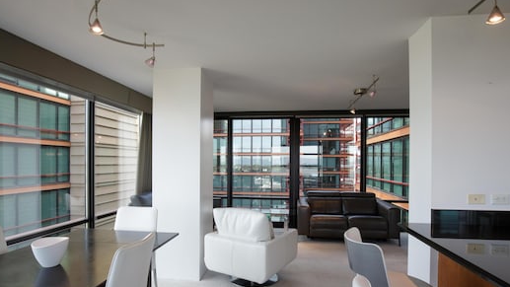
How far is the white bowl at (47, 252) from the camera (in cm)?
164.1
